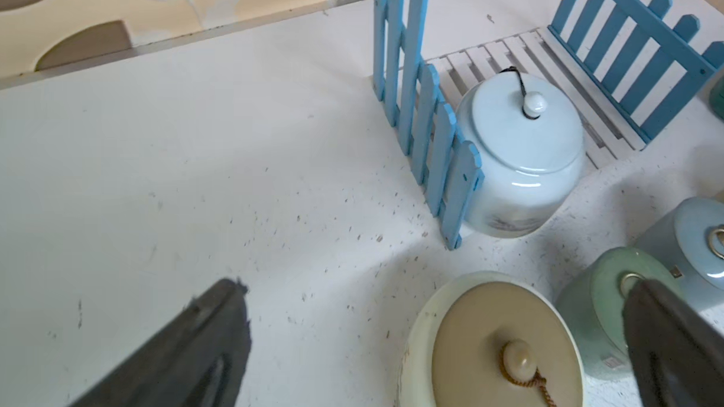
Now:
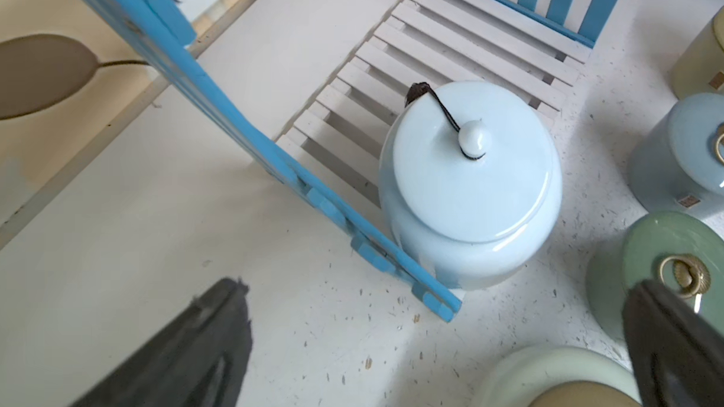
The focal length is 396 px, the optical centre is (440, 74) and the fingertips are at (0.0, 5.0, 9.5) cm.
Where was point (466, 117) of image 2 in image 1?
[534, 89]
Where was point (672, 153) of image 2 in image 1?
[673, 225]
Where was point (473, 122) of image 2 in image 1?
[538, 93]
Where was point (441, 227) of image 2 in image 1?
[488, 143]
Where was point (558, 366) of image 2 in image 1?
[503, 277]
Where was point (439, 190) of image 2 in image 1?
[497, 123]
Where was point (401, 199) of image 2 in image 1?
[470, 116]
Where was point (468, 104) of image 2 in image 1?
[539, 85]
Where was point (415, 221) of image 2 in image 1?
[473, 133]
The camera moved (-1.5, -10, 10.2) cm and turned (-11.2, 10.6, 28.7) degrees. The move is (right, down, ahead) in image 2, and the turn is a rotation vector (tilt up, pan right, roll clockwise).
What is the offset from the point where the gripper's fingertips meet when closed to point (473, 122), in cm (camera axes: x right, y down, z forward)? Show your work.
Match in image 1: (538, 93)
Lens distortion: small
Without the rotation = (538, 93) rotated by (11.2, -10.6, -28.7) degrees = (445, -13)
Shift in y = -13 - 122 = -135 px
Pixels from centre = -13 - 74 = -87 px
Depth = (focal length * move down - pixels from centre * move ahead) / shift = (396 * (-10) - (-87) * 10.2) / (-135) = (-3960 - (-887.4)) / (-135) = -3072.6 / (-135) = 22.8 cm
Right of the camera ~ 1.9 cm
Down from the camera ~ 2.6 cm
From the fingertips = (right, down, depth) - fingertips = (1.9, 2.6, 22.8) - (0.0, 5.0, 9.5) = (1.9, -2.4, 13.3) cm
Between the fingers? no
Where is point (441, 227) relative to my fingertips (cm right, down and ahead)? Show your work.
Match in image 1: (488, 143)
Lens distortion: small
Without the rotation = (488, 143) rotated by (11.2, -10.6, -28.7) degrees = (425, 55)
Shift in y = 55 - 227 = -172 px
Pixels from centre = 55 - 74 = -19 px
Depth = (focal length * move down - pixels from centre * move ahead) / shift = (396 * (-10) - (-19) * 10.2) / (-172) = (-3960 - (-193.8)) / (-172) = -3766.2 / (-172) = 21.9 cm
Right of the camera ~ 0.1 cm
Down from the camera ~ 7.9 cm
From the fingertips = (right, down, depth) - fingertips = (0.1, 7.9, 21.9) - (0.0, 5.0, 9.5) = (0.1, 2.9, 12.4) cm
Between the fingers? no
